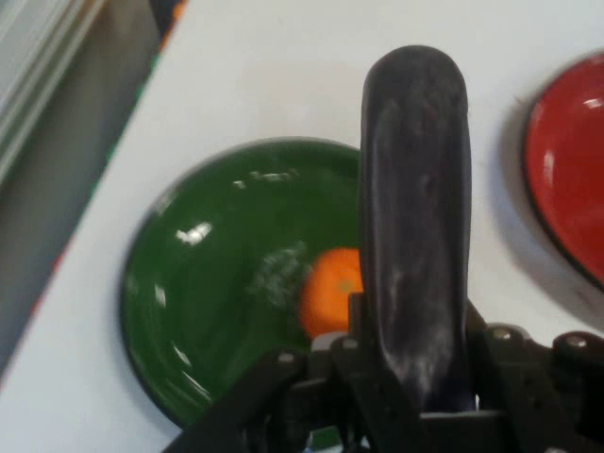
> What distance is the red plate at (571, 170) from the camera at? [mm] Number only.
442
> closer one? the green plate at (217, 283) / the eggplant at (416, 217)
eggplant
> depth from camera for the surface at (302, 50)
[mm] Number only.
503
> Straight-line distance, the eggplant at (416, 217) to the red plate at (571, 170)? [mm] Number only.
341
> Next: the surface at (282, 112) or the surface at (190, 394), which is closer to the camera?
surface at (190, 394)
> What's the depth to the surface at (449, 214)? [mm] Number only.
154
> How far off is the surface at (125, 234) from whoever took this picture? [mm] Number only.
425
> Need depth of the surface at (340, 172) from the camera. [mm] Number only.
433
